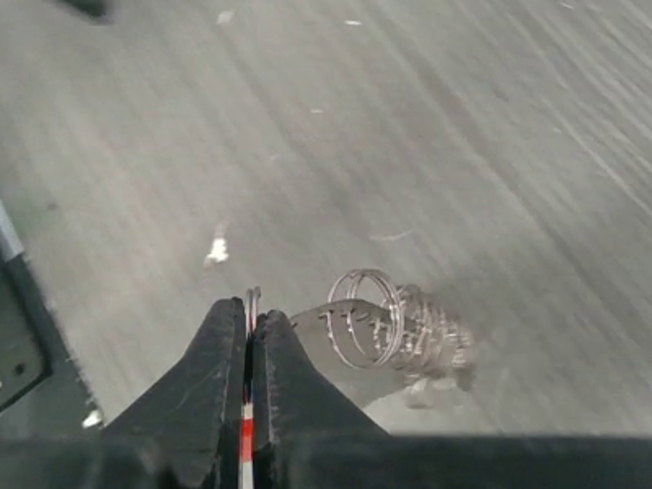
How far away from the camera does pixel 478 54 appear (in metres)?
0.319

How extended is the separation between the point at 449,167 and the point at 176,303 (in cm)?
14.7

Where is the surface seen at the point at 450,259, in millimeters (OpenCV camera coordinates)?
(53, 7, 311)

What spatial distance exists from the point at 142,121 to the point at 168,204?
4.9 centimetres

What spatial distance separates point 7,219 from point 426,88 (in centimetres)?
24.3

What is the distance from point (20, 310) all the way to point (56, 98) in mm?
121

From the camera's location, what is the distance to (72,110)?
384 millimetres

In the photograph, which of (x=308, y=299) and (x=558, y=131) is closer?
(x=558, y=131)

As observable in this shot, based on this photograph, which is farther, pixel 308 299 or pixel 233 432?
pixel 308 299

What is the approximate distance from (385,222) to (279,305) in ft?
0.207

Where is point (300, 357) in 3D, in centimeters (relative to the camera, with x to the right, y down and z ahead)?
(-0.4, 1.8, 11.2)

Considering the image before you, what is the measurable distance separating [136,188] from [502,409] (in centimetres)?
21.0

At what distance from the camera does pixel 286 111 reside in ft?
1.128

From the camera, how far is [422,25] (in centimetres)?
32.8

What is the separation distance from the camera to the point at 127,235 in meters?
0.363

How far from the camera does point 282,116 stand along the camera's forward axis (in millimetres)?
344

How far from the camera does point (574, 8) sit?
1.012 feet

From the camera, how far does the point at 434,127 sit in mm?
320

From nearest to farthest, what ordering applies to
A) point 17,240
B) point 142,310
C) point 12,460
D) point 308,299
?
point 12,460 < point 308,299 < point 142,310 < point 17,240

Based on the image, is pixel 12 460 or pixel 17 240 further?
pixel 17 240

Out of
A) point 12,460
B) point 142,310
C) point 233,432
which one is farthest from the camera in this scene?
point 142,310

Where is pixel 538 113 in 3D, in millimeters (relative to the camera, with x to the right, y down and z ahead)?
(90, -56, 308)

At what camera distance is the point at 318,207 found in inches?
13.09
